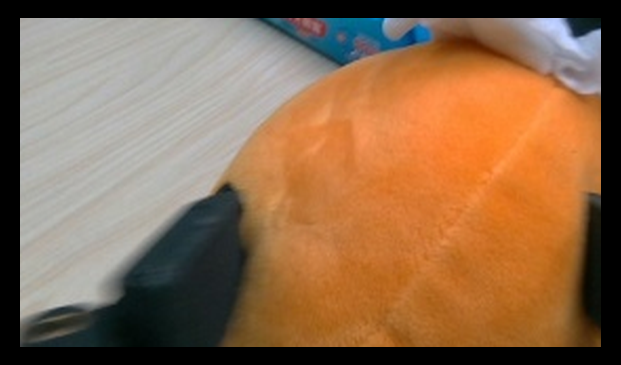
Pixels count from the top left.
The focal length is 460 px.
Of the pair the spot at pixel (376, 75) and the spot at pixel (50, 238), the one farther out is the spot at pixel (50, 238).
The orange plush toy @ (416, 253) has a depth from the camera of 7.2 cm.
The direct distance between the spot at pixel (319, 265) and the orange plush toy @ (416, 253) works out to 1.7 cm.
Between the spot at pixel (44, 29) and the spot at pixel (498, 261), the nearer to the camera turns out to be the spot at pixel (498, 261).
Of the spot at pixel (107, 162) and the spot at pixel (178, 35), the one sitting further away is the spot at pixel (178, 35).
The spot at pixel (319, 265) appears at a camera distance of 7.8 cm.
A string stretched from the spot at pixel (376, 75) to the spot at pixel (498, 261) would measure 4.6 cm.
